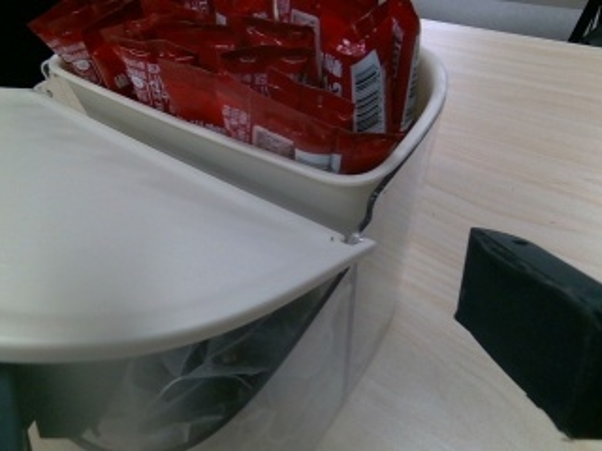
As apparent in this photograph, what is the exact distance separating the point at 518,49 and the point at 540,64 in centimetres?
3.0

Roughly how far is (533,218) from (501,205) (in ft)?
0.06

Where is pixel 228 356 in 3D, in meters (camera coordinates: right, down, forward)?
(-0.019, 0.034, 0.103)

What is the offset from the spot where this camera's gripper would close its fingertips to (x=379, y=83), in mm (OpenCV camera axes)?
(22, -46, 4)

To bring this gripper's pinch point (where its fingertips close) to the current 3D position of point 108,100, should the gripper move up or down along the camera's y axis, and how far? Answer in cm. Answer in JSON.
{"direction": "up", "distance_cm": 5.0}

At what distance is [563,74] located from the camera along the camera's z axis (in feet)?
1.17

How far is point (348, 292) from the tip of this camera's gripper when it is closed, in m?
0.02

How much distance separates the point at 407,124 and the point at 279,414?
0.10 meters

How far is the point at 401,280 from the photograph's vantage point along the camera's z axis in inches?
9.38

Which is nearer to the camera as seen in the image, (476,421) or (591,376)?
(591,376)

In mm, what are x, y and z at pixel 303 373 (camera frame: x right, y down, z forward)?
(1, 44, 122)

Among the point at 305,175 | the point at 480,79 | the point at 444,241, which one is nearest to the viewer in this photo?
the point at 305,175

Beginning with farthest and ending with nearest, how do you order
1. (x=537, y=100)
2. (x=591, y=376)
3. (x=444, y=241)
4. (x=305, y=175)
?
(x=537, y=100), (x=444, y=241), (x=305, y=175), (x=591, y=376)

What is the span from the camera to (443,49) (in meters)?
0.40

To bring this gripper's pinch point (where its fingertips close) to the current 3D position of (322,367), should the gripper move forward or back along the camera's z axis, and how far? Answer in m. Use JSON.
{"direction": "forward", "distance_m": 0.020}

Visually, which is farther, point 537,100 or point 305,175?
point 537,100

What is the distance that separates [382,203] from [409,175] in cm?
1.8

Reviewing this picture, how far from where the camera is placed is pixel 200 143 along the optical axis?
11.5 cm

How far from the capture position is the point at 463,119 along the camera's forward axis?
32.9 cm

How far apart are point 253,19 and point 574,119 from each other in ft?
0.93

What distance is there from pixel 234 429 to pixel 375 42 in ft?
0.36

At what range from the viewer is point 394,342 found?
0.21m

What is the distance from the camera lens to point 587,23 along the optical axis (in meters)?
0.86

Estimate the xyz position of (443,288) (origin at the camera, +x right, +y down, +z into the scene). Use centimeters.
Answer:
(7.8, 3.5, 23.3)

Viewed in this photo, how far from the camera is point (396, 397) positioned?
0.20 metres

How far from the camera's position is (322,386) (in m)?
0.15

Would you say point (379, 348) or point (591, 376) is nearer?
point (591, 376)
